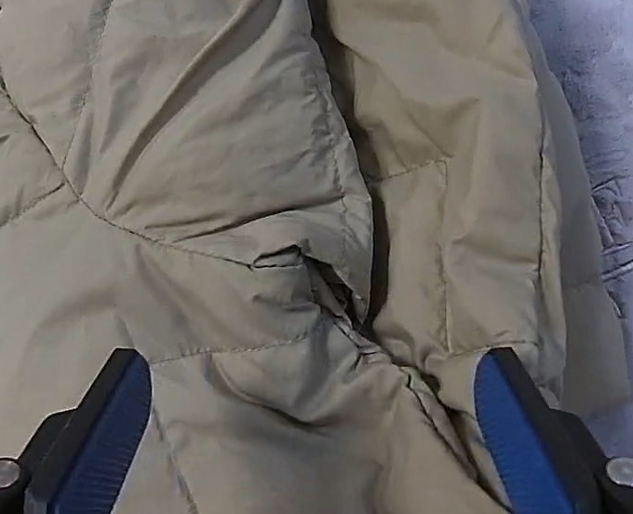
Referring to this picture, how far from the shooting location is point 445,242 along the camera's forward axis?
0.151 m

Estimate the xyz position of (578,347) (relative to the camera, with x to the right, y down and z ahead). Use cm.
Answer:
(8.4, 3.0, 16.9)

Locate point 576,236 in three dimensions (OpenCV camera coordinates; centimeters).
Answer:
(8.0, -0.5, 16.3)

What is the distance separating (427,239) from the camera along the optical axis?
158 mm

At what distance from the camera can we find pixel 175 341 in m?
0.157

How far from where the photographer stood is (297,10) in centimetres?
17.3

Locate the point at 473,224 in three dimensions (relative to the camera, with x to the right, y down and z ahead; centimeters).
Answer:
(4.0, -0.8, 14.4)

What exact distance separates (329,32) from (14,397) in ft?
0.534

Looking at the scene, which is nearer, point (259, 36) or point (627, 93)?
point (259, 36)

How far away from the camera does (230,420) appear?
0.149 metres

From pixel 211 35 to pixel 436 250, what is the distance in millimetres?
96

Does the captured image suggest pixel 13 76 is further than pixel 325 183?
Yes

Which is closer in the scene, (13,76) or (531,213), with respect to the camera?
(531,213)

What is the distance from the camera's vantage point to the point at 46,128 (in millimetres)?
181

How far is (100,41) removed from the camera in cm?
17.7

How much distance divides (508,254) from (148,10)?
13.9 cm

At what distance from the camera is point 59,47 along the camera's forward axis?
18.2 cm

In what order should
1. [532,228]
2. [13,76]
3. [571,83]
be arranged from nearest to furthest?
[532,228] < [13,76] < [571,83]

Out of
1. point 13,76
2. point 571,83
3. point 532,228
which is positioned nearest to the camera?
point 532,228

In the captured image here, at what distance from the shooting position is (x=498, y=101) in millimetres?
146

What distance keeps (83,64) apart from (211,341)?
0.344 ft

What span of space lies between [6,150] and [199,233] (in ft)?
0.309
